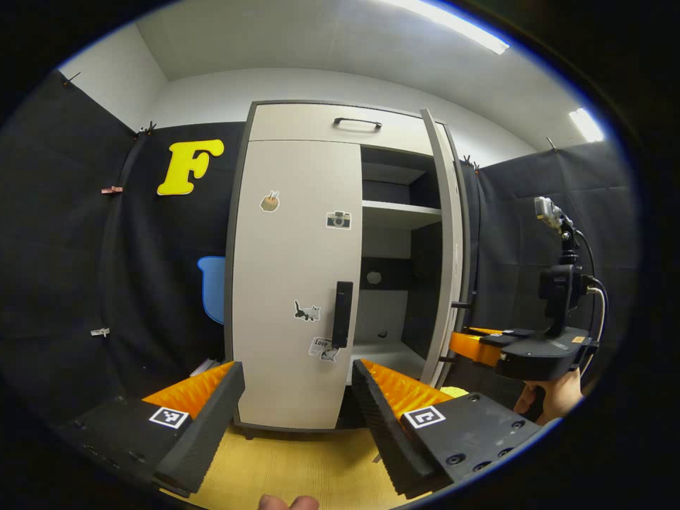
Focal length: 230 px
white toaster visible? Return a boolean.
false
